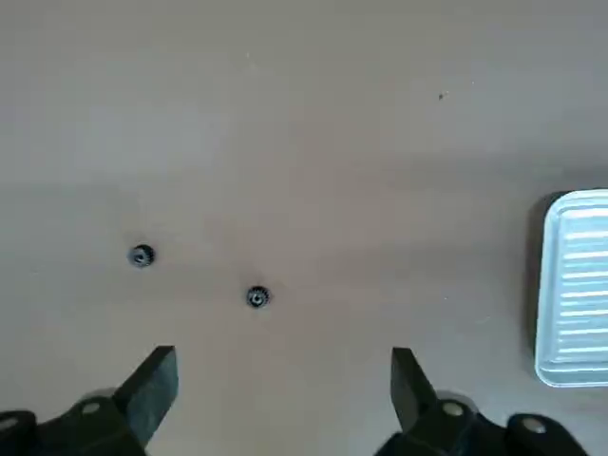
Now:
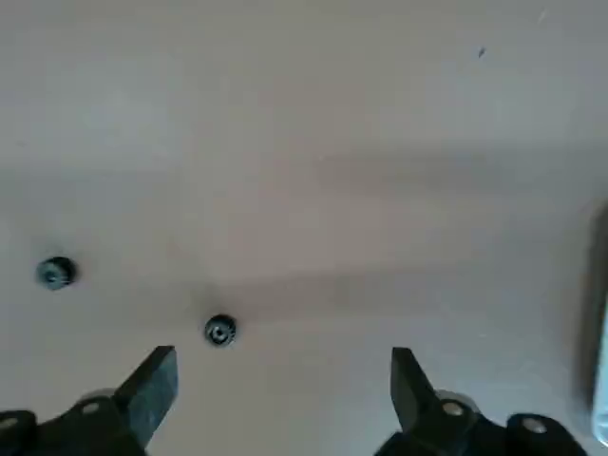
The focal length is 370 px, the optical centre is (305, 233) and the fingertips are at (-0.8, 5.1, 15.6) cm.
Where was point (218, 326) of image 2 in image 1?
[256, 294]
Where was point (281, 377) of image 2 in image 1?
[302, 333]
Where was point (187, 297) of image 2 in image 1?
[234, 273]
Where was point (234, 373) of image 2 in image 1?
[267, 330]
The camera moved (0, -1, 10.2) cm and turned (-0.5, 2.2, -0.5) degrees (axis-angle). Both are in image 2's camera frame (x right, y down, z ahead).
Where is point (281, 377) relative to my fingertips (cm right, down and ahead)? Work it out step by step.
Same point in image 1: (302, 333)
Lens distortion: small
Corrected for the turn = (302, 333) rotated by (0.5, -2.2, 0.5) degrees = (287, 330)
Disparity in y = 330 - 377 = -47 px
Pixels from centre = 330 - 233 = 97 px
Depth = (focal length × move down - pixels from centre × move ahead) / disparity = (370 × (-1) - 97 × 10.2) / (-47) = (-370 - 989.4) / (-47) = -1359.4 / (-47) = 28.9 cm
Right of the camera ≈ -1.9 cm
Down from the camera ≈ 11.4 cm
Offset = (right, down, depth) - fingertips = (-1.9, 11.4, 28.9) - (-0.8, 5.1, 15.6) = (-1.1, 6.3, 13.3) cm
Between the fingers? no
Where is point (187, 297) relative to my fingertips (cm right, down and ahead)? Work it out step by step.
Same point in image 1: (234, 273)
Lens distortion: small
Corrected for the turn = (234, 273) rotated by (0.5, -2.2, 0.5) degrees = (219, 269)
Disparity in x = 219 - 187 = 32 px
Pixels from centre = 219 - 305 = -86 px
Depth = (focal length × move right - pixels from centre × move ahead) / disparity = (370 × 0 - (-86) × 10.2) / 32 = (0 - (-877.2)) / 32 = 877.2 / 32 = 27.4 cm
Right of the camera = (x - centre x) × depth / focal length = (187 - 305) × 27.4 / 370 = -8.7 cm
Down from the camera = (y - centre y) × depth / focal length = (297 - 233) × 27.4 / 370 = 4.7 cm
Offset = (right, down, depth) - fingertips = (-8.7, 4.7, 27.4) - (-0.8, 5.1, 15.6) = (-7.9, -0.4, 11.8) cm
Between the fingers? no
